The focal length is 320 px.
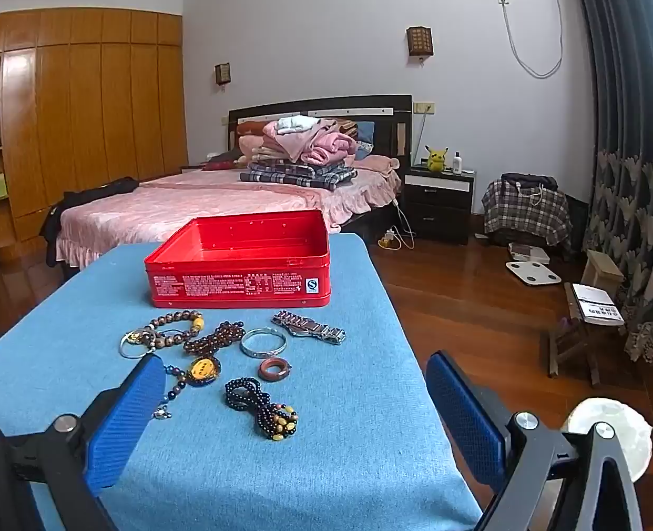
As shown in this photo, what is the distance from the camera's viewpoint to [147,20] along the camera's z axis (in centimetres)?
250.9

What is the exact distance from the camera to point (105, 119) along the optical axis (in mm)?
2533

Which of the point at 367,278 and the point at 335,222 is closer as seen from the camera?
the point at 367,278

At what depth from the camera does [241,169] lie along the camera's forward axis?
8.044 ft

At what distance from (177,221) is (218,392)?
0.838 meters

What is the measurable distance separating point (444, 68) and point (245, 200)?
73.62 inches

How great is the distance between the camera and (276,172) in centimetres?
162.9

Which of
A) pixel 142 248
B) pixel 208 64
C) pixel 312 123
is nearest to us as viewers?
pixel 142 248

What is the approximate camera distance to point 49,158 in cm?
209.5

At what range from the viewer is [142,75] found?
2743 millimetres

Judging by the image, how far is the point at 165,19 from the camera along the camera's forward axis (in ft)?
8.877

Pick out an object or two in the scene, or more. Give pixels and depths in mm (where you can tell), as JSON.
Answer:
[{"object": "scale", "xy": [532, 272], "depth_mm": 1596}, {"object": "brown bead bracelet", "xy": [177, 323]}, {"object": "pink bed", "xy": [217, 208], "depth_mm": 1156}, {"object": "reddish ring", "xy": [274, 369]}, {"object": "dark bead string", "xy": [262, 404]}, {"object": "yellow pendant", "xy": [202, 370], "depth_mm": 277}]

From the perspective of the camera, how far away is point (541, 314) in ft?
4.074

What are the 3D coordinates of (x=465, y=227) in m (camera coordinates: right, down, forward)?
(0.917, -0.248, 1.986)

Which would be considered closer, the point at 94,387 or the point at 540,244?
the point at 94,387

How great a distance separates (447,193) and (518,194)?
49.8 cm

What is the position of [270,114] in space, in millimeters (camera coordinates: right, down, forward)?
(-515, -1453, 2837)

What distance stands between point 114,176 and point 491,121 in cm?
357.3
